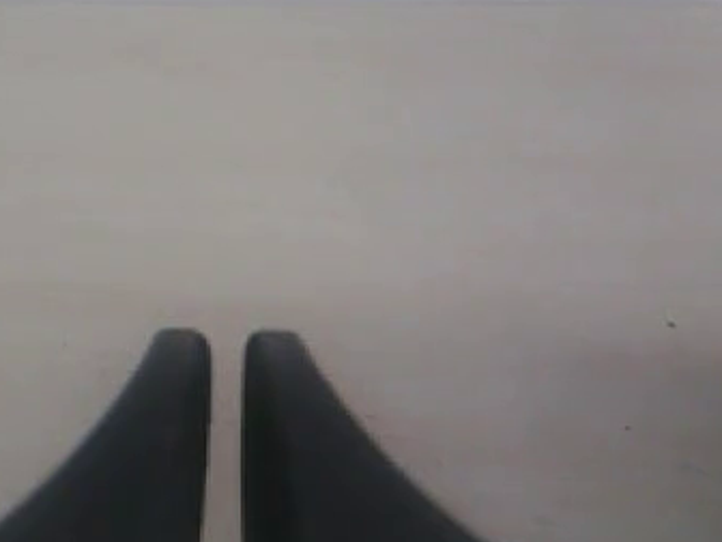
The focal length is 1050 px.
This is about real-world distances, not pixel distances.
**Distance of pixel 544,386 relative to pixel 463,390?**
3.0 centimetres

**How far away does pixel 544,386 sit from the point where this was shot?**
40.1 centimetres

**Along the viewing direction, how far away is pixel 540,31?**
65.3 centimetres

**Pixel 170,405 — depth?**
9.5 centimetres

